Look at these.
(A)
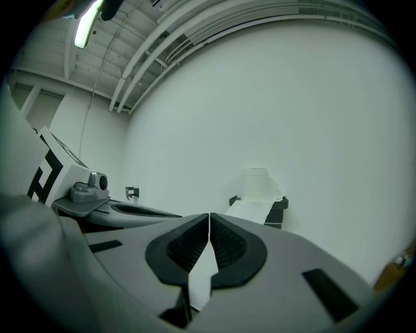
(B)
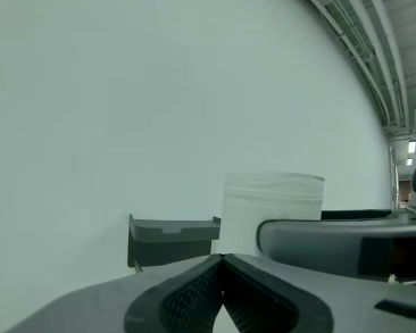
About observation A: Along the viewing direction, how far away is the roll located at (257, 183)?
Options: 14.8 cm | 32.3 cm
32.3 cm

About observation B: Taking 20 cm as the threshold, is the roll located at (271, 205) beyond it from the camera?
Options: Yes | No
No

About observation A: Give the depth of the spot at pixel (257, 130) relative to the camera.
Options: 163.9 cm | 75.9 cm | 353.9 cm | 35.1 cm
35.1 cm

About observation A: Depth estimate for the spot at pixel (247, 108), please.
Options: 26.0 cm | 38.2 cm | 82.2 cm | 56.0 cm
38.2 cm

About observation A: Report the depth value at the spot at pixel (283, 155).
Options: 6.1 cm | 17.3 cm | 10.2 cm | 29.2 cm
29.2 cm

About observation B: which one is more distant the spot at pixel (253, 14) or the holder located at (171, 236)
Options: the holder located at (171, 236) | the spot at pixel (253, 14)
the spot at pixel (253, 14)

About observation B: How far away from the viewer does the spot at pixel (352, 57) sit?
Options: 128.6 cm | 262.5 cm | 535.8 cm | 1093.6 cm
128.6 cm

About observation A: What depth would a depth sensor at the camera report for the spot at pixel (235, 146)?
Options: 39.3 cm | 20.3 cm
39.3 cm

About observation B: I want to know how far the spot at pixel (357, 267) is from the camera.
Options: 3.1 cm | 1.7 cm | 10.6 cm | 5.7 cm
5.7 cm

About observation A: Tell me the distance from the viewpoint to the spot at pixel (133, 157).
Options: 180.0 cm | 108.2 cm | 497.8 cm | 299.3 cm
108.2 cm

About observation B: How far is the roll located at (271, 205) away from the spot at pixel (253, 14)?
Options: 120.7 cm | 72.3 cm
72.3 cm

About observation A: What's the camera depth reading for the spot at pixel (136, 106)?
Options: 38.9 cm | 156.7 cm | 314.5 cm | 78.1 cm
156.7 cm

